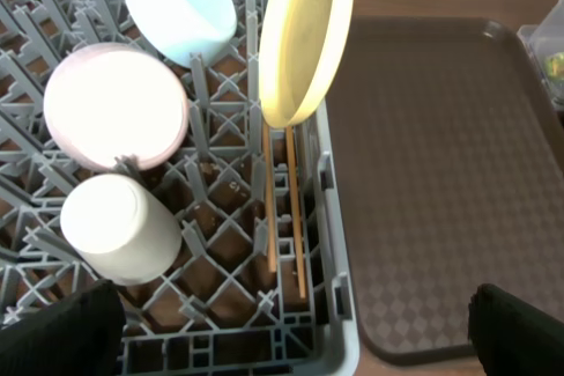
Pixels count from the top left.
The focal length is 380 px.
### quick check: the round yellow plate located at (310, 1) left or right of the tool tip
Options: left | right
right

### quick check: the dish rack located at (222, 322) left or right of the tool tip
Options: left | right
left

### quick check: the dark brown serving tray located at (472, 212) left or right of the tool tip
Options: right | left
right

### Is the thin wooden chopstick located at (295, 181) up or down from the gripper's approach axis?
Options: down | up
down

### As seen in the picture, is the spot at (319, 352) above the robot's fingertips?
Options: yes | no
no

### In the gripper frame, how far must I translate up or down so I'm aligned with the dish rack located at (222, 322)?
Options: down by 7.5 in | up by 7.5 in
down by 7.5 in

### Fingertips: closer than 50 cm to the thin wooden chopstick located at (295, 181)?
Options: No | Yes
Yes

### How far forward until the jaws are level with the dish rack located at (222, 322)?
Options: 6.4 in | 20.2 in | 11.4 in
6.4 in

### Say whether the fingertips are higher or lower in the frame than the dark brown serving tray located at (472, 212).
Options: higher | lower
lower

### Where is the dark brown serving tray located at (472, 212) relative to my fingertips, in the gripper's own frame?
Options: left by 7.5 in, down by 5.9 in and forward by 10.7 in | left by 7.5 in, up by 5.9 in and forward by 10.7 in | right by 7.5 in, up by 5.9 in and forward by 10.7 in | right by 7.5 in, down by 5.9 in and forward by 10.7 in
right by 7.5 in, down by 5.9 in and forward by 10.7 in

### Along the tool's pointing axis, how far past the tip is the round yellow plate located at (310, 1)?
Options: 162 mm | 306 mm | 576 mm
306 mm

